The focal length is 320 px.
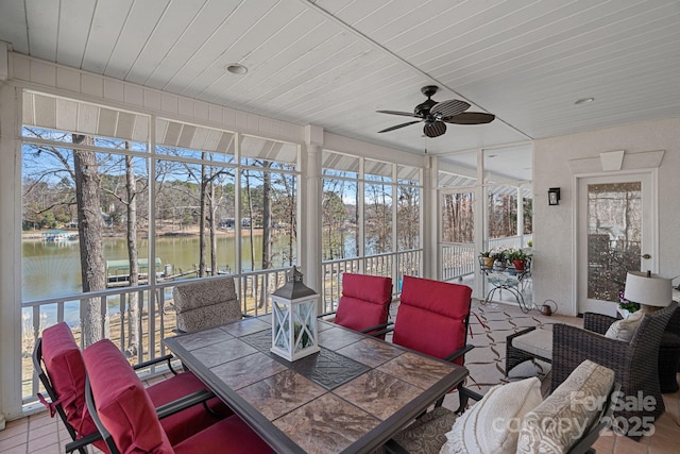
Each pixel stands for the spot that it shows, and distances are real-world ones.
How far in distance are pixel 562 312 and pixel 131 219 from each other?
6257mm

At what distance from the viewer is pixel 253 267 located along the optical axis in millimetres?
4250

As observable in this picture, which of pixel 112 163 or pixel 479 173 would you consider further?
pixel 479 173

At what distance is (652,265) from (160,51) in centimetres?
634

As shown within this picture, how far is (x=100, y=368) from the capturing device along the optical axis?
3.66 ft

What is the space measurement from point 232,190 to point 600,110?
4.67m

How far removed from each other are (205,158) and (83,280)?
1.72 meters

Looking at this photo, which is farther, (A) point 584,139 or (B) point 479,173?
(B) point 479,173

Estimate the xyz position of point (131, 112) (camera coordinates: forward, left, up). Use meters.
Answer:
(3.14, 2.07, 1.14)

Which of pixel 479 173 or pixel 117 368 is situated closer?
pixel 117 368

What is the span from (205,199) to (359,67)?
235 centimetres

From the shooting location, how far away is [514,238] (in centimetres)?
620

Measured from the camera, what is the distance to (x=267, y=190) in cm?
445

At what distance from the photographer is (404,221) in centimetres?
641

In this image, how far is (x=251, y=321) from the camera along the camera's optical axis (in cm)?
259

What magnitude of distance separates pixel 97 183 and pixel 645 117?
658cm

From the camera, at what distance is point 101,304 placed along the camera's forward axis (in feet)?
10.2

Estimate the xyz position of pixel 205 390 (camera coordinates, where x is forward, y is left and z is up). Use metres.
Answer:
(1.66, 0.70, -0.86)

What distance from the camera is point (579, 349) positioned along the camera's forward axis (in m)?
2.43

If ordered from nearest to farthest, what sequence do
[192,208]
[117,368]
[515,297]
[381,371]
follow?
[117,368], [381,371], [192,208], [515,297]

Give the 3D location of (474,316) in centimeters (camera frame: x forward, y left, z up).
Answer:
(504, -213, -142)

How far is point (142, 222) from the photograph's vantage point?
11.1ft

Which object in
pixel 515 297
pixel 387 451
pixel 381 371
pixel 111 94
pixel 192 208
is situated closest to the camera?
pixel 387 451
